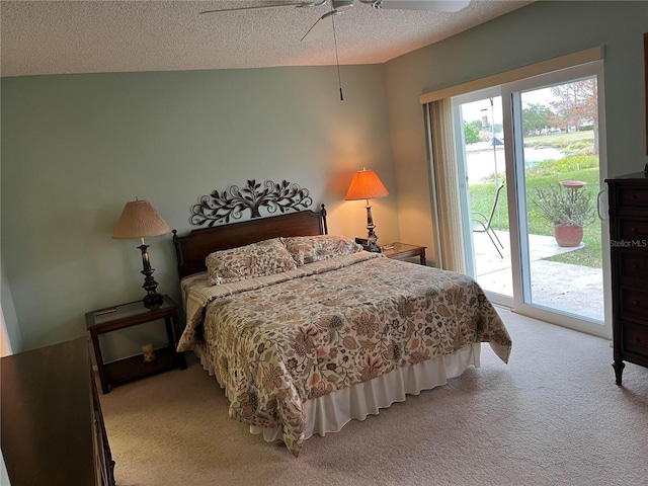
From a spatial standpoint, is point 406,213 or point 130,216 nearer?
point 130,216

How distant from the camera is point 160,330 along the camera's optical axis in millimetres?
4156

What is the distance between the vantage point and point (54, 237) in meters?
3.70

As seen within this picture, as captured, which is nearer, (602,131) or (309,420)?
(309,420)

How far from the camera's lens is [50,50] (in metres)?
2.98

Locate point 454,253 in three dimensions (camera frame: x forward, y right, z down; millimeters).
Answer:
(4711, 1285, 105)

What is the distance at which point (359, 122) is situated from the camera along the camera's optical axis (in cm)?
492

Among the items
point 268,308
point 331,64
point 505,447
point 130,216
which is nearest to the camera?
point 505,447

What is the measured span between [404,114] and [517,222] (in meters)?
1.64

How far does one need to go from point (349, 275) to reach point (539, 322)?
167cm

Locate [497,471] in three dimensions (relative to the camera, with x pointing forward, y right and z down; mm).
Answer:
(2236, 814, 1070)

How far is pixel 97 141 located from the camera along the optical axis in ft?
12.5

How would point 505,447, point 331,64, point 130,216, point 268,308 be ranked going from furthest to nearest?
point 331,64 → point 130,216 → point 268,308 → point 505,447

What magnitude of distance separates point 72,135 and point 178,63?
3.28 feet

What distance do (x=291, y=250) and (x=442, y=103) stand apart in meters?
1.97

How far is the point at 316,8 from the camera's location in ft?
9.20

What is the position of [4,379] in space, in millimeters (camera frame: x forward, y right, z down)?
(1745, -1168, 498)

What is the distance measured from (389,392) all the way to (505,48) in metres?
2.75

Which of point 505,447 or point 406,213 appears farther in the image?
point 406,213

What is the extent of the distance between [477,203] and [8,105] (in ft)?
13.0

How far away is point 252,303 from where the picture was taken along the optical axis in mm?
3164

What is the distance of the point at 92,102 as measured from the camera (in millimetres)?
3762

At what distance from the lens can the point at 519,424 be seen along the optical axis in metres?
2.57
